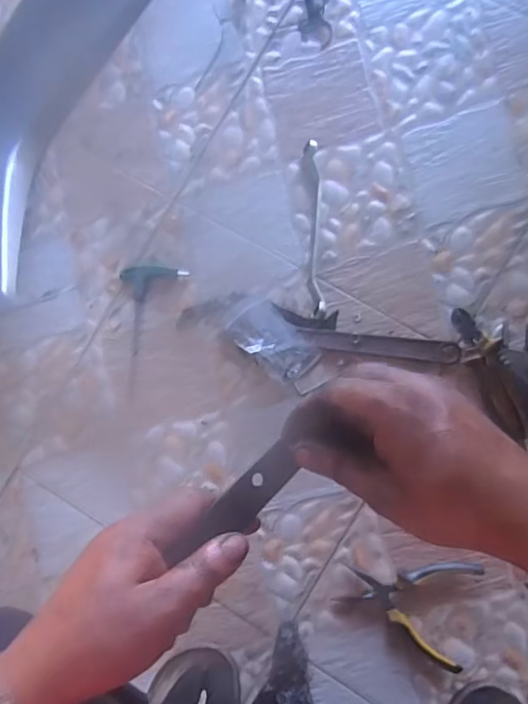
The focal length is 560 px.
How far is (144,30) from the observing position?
0.812 meters

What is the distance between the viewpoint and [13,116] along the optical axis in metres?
0.801

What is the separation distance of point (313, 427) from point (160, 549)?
106mm

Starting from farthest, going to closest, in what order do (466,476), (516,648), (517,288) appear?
1. (517,288)
2. (516,648)
3. (466,476)

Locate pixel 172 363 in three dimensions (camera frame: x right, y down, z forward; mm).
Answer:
(-116, 18, 720)

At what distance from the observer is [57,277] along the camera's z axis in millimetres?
758

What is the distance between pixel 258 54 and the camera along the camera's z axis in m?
0.783

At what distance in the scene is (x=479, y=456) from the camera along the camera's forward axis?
0.258m

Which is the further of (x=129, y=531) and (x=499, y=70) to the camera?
(x=499, y=70)

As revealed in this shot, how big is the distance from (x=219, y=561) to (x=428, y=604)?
1.380 ft

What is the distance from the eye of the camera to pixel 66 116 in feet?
2.634

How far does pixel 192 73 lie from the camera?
790 millimetres

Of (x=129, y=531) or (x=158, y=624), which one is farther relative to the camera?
(x=129, y=531)

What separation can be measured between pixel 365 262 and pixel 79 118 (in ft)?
1.417

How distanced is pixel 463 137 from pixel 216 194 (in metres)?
0.312

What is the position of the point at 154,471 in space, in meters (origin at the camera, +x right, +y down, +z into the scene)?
(-0.133, 0.147, 0.668)

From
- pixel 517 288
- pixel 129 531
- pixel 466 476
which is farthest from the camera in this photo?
pixel 517 288

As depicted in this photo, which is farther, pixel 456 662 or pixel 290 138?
pixel 290 138

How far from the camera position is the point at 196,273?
2.396 feet

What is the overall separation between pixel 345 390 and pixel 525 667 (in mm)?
508

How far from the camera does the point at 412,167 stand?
0.720 m

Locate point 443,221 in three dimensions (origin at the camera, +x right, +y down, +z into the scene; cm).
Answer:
(21.9, -15.5, 69.9)

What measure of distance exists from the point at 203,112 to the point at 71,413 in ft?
1.398
